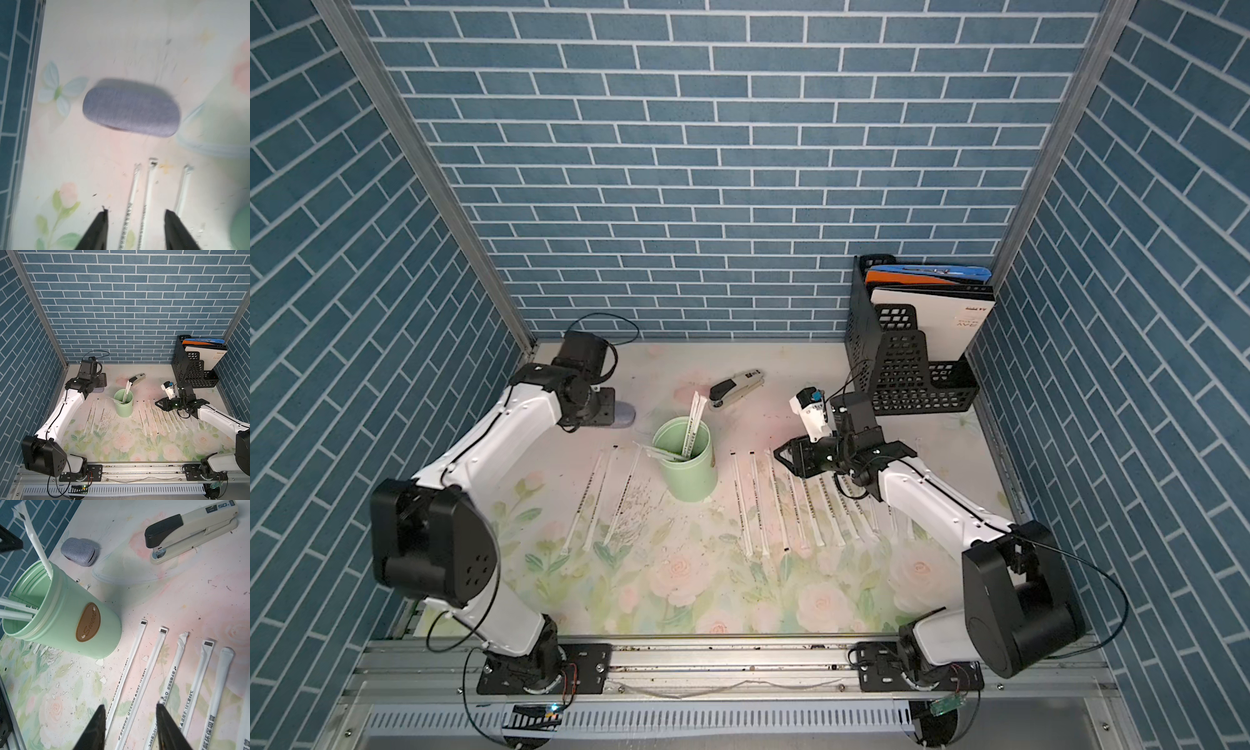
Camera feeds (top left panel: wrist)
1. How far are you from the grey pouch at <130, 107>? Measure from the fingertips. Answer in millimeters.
150mm
